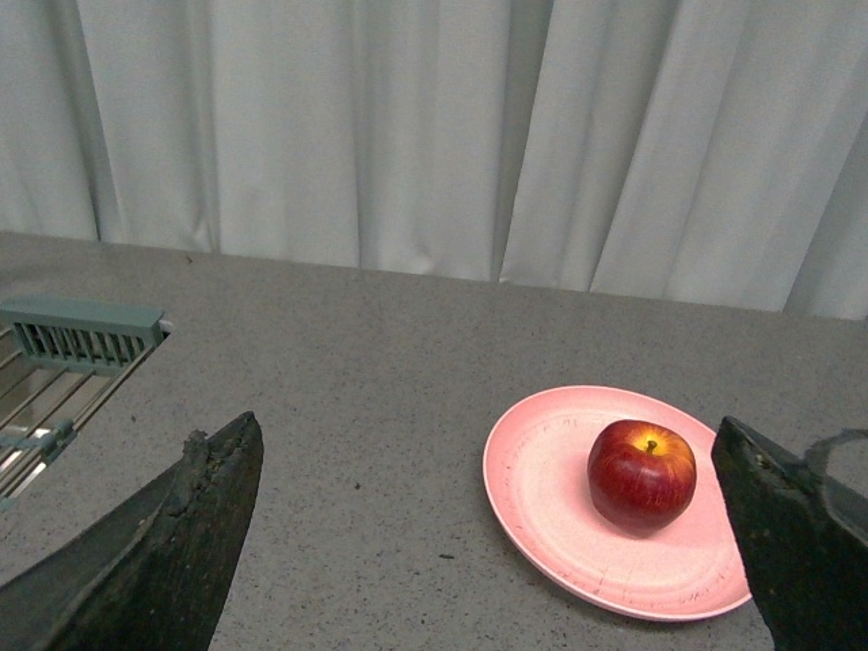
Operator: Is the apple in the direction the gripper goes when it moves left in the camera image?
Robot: No.
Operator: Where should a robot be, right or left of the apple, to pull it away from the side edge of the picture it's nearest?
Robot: Left.
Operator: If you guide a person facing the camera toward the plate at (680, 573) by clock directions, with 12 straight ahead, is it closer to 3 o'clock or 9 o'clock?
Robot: 9 o'clock.
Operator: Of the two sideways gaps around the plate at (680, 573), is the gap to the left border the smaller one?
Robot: No.
